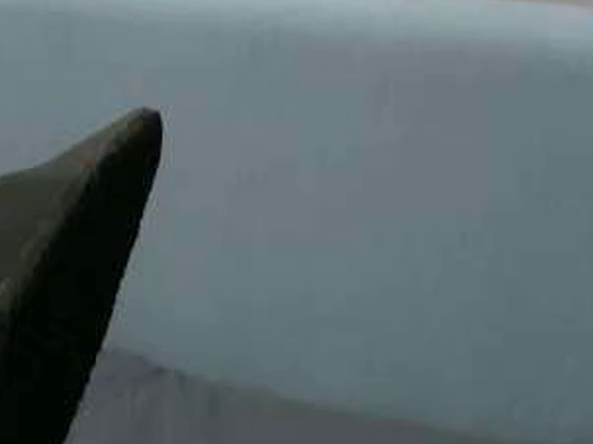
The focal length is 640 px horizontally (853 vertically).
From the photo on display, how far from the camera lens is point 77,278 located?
99mm

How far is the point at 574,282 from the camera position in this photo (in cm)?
39.7

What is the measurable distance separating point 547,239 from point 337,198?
137mm

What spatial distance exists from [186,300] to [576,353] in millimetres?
274

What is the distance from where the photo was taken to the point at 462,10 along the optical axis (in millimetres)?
394

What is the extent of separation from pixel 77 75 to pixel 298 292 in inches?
7.57

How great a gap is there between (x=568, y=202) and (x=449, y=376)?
0.123m

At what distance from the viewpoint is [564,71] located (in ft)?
1.225

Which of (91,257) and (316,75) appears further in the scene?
(316,75)

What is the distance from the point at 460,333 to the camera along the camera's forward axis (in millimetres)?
428

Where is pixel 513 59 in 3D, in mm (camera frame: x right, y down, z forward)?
(136, -76, 380)

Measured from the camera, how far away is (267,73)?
418mm

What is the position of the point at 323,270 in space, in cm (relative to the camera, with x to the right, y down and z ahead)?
(2.0, 2.4, 43.7)

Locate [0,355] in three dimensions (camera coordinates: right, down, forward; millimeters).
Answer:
(-35, 12, 81)

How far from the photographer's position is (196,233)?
454mm

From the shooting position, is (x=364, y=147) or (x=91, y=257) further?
(x=364, y=147)

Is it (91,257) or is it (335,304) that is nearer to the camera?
(91,257)

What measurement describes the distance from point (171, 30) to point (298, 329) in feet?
0.587

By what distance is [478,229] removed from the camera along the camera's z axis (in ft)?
1.325

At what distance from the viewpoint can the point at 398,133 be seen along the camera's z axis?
0.403m

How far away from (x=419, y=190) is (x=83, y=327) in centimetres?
32.7
